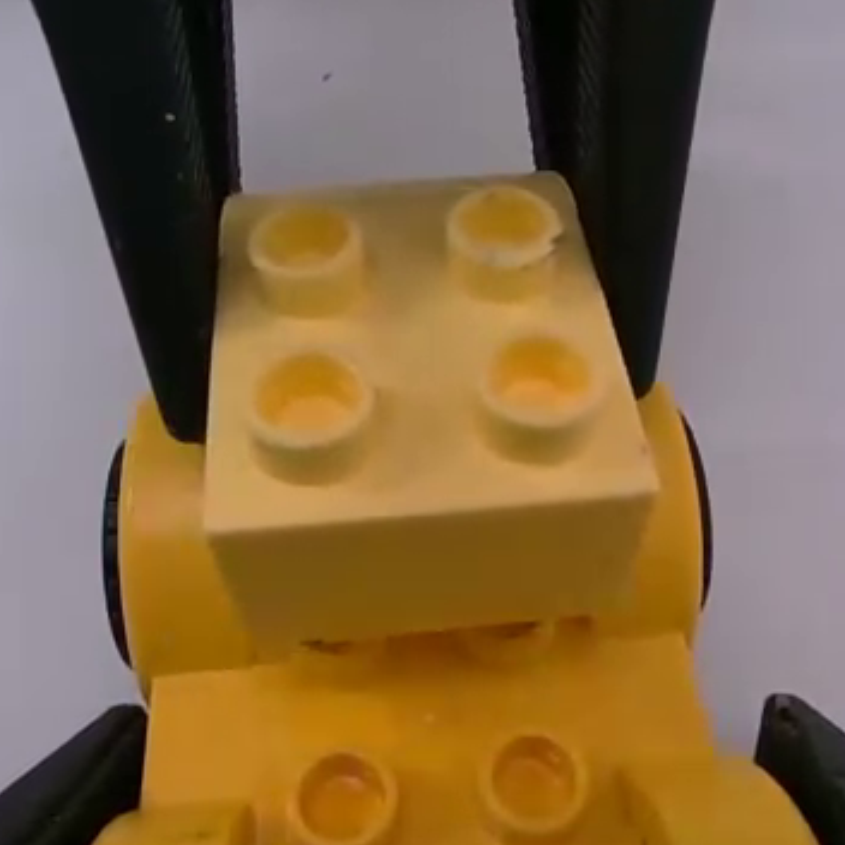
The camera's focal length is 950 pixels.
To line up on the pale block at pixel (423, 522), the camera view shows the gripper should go up.
